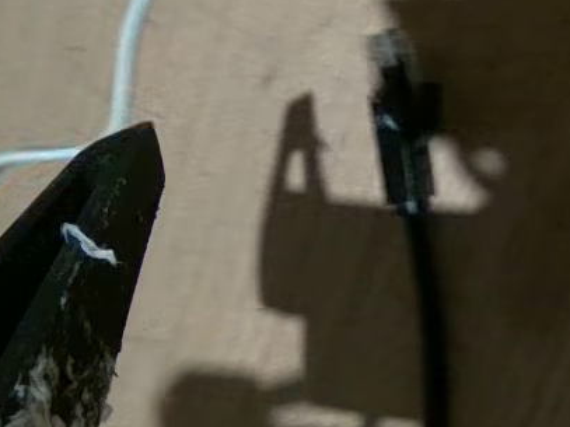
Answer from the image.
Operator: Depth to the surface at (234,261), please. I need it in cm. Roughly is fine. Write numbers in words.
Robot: twenty-five centimetres
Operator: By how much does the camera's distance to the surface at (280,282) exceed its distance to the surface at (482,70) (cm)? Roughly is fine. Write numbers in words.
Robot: three centimetres
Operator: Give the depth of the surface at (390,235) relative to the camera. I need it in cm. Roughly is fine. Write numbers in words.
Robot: twenty-three centimetres
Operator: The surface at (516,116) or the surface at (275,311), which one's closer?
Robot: the surface at (516,116)
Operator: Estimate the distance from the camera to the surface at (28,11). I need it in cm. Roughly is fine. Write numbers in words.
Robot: twenty-eight centimetres
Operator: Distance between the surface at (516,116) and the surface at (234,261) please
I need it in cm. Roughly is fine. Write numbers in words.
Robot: nine centimetres
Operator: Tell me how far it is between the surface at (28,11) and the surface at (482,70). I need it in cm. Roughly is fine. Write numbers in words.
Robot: fourteen centimetres
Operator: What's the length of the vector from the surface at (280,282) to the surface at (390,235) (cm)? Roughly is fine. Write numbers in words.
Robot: three centimetres
